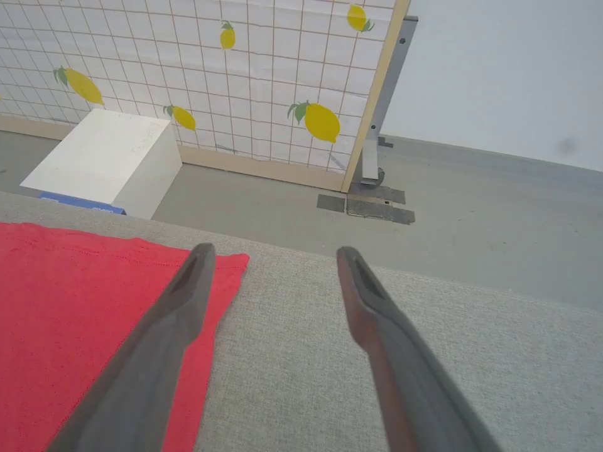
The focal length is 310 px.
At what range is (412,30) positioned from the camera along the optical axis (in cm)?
68.1

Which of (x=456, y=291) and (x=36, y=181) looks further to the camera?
(x=36, y=181)

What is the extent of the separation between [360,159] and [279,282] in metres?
0.592

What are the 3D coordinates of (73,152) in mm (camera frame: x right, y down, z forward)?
(-520, -170, 653)

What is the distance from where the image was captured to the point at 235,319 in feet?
0.827

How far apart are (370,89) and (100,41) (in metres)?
0.575

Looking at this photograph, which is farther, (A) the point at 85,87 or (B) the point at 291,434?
(A) the point at 85,87

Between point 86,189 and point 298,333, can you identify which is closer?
point 298,333

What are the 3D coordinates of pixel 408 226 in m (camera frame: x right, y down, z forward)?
(0.259, 0.002, 0.785)

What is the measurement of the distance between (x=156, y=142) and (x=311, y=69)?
388mm

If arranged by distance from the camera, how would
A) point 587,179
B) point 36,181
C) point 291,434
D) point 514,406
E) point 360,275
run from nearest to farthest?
point 360,275
point 291,434
point 514,406
point 36,181
point 587,179

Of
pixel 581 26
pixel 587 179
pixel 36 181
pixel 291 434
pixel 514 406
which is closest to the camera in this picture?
pixel 291 434

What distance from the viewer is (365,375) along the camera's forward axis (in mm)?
240

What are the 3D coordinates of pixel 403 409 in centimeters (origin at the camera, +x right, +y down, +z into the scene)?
(2.2, 3.9, 6.8)

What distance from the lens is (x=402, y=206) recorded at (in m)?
0.820

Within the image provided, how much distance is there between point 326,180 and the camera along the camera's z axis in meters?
0.819

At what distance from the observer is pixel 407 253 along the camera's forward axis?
741 mm

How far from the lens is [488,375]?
25.4 centimetres

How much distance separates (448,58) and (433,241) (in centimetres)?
41.9

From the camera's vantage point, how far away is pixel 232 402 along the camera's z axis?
213 millimetres

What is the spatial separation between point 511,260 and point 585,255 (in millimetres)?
189

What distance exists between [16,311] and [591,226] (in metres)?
1.139

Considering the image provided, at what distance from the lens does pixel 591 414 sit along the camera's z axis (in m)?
0.248
